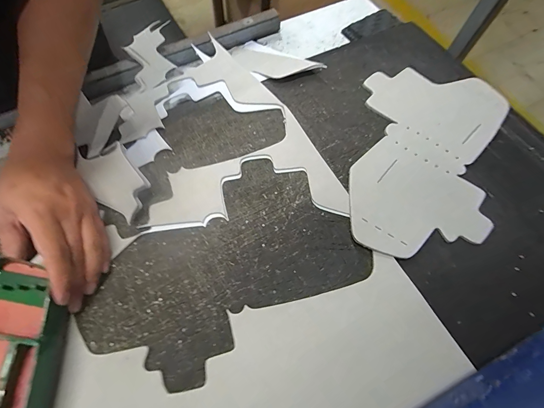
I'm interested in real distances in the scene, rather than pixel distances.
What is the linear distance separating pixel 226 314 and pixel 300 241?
10.3 cm

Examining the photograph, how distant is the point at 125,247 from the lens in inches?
12.54

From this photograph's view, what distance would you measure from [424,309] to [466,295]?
4.6cm

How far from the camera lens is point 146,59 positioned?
43.7cm

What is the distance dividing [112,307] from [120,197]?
0.11m

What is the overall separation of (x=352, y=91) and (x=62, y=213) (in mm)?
371

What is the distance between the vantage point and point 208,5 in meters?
2.10

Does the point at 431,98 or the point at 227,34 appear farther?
the point at 227,34

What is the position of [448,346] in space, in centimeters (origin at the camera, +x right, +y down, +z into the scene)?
(15.3, 12.4, 28.7)

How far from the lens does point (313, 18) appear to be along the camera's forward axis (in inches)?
21.53

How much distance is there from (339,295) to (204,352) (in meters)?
0.14

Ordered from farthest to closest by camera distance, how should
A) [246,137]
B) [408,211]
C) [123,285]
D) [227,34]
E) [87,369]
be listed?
1. [227,34]
2. [246,137]
3. [408,211]
4. [123,285]
5. [87,369]

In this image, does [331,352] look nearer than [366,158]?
Yes

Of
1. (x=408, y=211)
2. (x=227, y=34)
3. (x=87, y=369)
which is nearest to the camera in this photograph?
(x=87, y=369)

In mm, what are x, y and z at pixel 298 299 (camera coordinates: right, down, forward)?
(24, 91, 305)

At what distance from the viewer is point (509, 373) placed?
16.6 cm

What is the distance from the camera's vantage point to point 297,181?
361mm

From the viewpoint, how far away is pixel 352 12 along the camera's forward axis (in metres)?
0.55

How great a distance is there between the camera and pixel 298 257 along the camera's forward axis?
322mm

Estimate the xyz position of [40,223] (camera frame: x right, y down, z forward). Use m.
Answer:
(-0.200, 0.016, 0.260)

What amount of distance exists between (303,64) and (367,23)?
0.16 meters

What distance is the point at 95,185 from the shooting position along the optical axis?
13.21 inches
